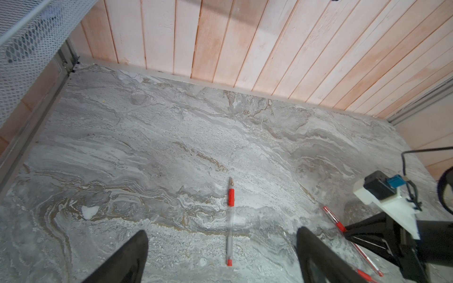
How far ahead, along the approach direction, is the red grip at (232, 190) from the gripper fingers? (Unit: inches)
7 in ahead.
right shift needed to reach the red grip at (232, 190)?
yes
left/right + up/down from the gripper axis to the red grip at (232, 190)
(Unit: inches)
Shift 1 in to the right and 5 in down.
